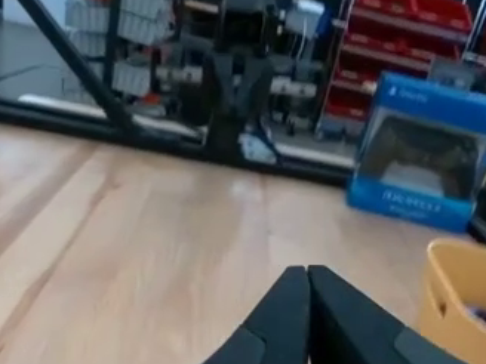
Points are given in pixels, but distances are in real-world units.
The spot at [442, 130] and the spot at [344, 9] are 3.50 m apart.
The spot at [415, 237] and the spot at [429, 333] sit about 0.27 m from each other.
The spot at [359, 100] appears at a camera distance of 4.05 m.
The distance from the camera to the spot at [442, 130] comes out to 0.62 m.
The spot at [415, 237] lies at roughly 0.62 m from the camera.
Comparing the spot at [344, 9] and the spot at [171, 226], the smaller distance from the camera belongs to the spot at [171, 226].
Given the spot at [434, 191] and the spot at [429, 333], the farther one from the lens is the spot at [434, 191].
